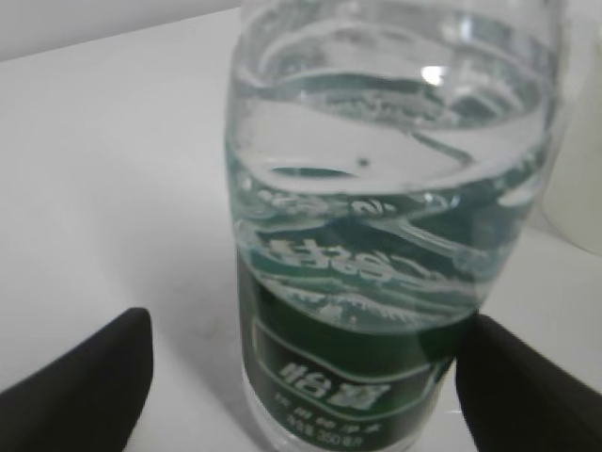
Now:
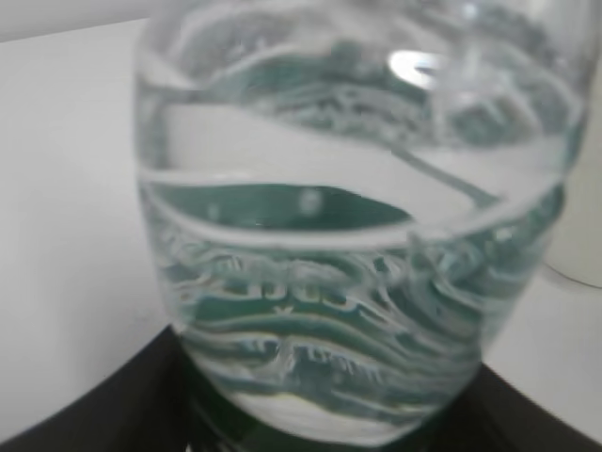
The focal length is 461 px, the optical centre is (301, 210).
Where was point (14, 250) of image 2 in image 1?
[66, 235]
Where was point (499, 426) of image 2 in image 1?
on the gripper
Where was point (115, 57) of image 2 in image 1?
[141, 63]
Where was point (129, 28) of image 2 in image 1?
[152, 34]
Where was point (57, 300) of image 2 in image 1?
[106, 276]
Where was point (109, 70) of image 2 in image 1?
[136, 74]
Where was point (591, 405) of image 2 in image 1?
[576, 357]
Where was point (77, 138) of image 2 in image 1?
[112, 138]
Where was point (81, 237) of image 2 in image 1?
[122, 224]
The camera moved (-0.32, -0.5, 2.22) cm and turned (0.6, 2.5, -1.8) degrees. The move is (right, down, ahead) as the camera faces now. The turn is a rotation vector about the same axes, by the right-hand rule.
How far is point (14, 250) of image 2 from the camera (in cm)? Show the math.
Same point in image 1: (66, 235)
Lens distortion: small
With the camera's turn undone = (66, 235) rotated by (-0.6, -2.5, 1.8) degrees = (39, 233)
Disparity in x = 39 - 14 = 25 px
Pixels from centre = 39 - 301 = -262 px
Depth = (focal length · move right - pixels from centre · move ahead) / disparity = (461 · (-0.32) - (-262) · 2.22) / 25 = (-147.52 - (-581.64)) / 25 = 434.12 / 25 = 17.4 cm
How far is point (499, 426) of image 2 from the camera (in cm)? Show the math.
Same point in image 1: it moves with the camera, so can't triangulate
Estimated depth ≈ 7.3 cm
